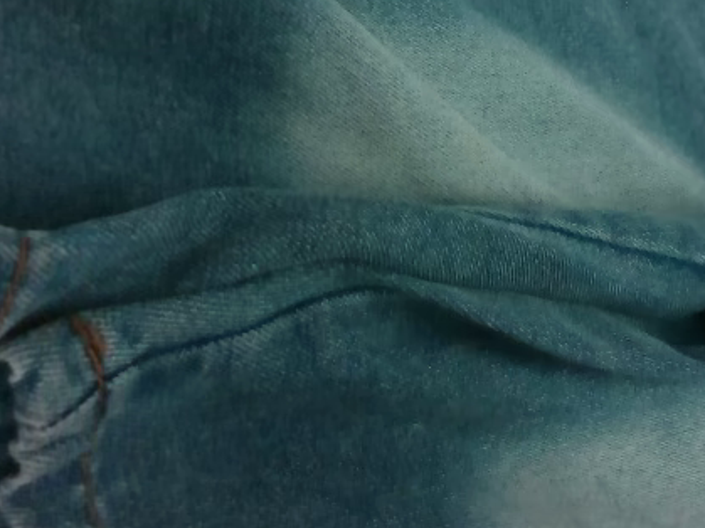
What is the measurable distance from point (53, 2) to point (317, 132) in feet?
0.215

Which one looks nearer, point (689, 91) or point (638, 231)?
point (638, 231)

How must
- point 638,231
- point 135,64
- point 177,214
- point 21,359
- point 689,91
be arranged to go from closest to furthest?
point 21,359 < point 177,214 < point 135,64 < point 638,231 < point 689,91

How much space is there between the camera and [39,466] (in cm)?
17.4

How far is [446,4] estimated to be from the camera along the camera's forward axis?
11.47 inches

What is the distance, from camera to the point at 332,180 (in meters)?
0.242

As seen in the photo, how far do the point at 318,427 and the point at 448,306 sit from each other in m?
0.038

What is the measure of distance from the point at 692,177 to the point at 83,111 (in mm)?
214

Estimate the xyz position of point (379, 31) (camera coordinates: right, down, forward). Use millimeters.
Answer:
(7, -62, 271)

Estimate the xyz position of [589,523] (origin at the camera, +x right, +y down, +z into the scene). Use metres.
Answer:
(0.060, 0.066, 0.261)

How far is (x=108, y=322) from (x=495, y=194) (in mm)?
129

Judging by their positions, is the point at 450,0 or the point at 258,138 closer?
the point at 258,138

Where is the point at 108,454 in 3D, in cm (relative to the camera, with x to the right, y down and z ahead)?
(-4.3, 3.3, 18.5)

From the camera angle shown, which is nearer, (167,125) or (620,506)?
(167,125)

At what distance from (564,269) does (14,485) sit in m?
0.133

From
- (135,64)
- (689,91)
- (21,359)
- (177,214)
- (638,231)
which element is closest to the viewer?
(21,359)

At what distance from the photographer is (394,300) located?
0.715ft

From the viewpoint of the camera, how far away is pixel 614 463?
273mm

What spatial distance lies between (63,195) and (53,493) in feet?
0.184

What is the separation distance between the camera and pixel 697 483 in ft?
0.959

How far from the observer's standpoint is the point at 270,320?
0.195 meters

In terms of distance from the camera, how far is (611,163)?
317 millimetres

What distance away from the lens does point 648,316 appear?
0.276m
